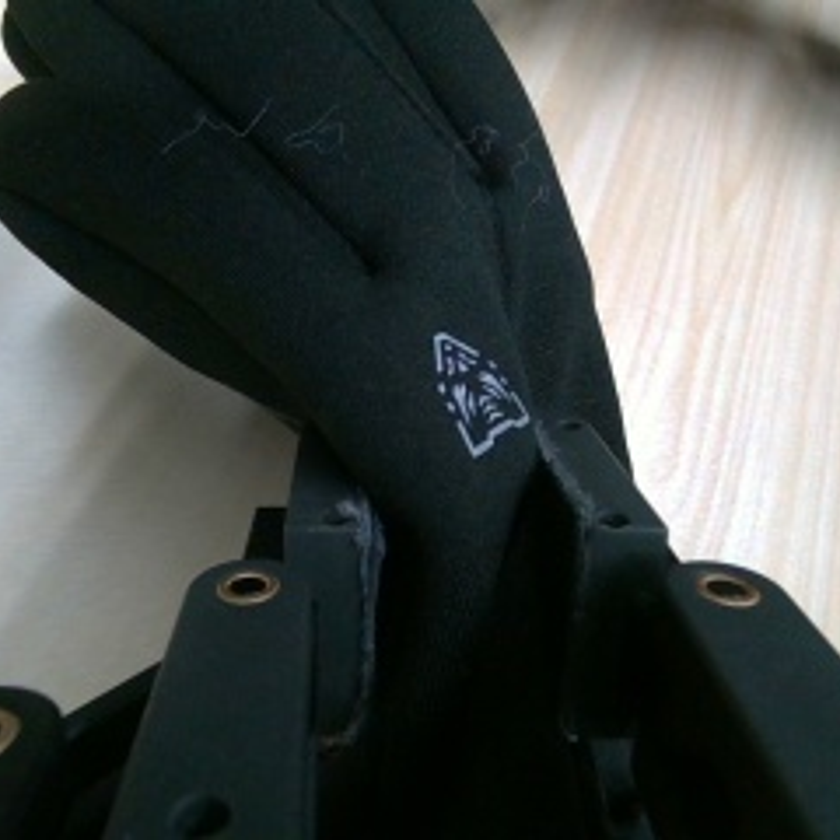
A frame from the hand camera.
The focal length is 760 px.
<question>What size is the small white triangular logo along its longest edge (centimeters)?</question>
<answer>1.4</answer>
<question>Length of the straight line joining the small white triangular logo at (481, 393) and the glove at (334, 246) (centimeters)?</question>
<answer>2.4</answer>
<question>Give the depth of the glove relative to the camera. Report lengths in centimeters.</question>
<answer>8.9</answer>
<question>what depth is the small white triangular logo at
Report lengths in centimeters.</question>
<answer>8.8</answer>
